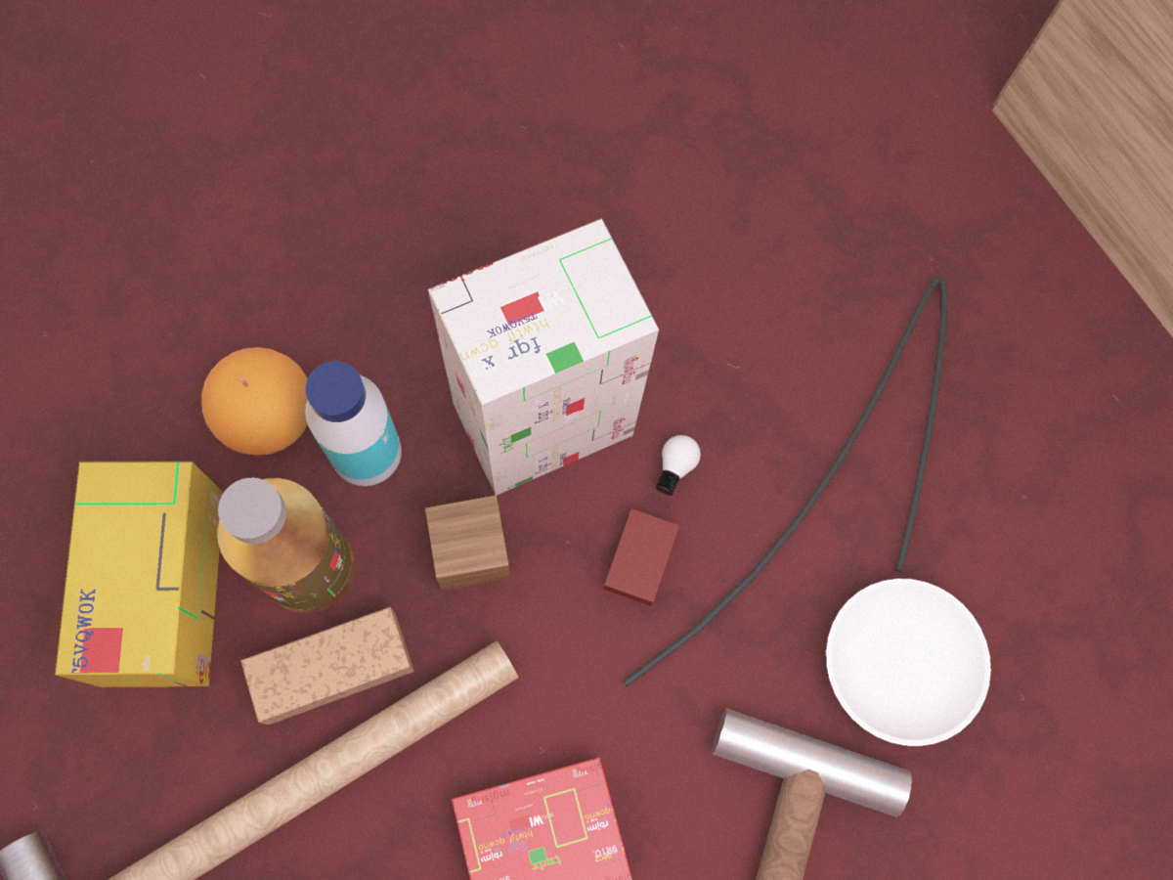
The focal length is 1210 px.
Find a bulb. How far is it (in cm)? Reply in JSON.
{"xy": [677, 462], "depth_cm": 73.5}
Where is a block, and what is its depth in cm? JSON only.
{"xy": [467, 543], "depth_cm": 69.4}
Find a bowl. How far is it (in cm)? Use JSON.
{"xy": [908, 662], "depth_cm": 72.1}
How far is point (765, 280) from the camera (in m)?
0.794
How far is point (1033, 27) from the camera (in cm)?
85.8
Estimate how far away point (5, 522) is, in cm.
73.0
